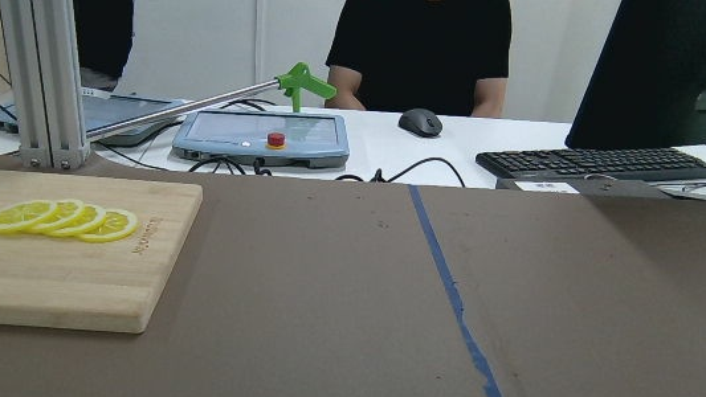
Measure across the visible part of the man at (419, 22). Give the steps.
True size ~ 44.5 cm
Opposite edges: (340, 18), (510, 28)
Size in the image = sqrt((510 - 340)**2 + (28 - 18)**2) = 170 px
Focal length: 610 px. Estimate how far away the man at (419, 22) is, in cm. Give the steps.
Depth = focal length * true size / size in the image = 610 * 44.5 / 170 = 159.7 cm
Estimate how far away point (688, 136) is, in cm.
82.5
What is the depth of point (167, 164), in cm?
98.7
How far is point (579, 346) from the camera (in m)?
0.459
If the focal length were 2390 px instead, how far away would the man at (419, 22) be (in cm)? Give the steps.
Depth = focal length * true size / size in the image = 2390 * 44.5 / 170 = 625.6 cm
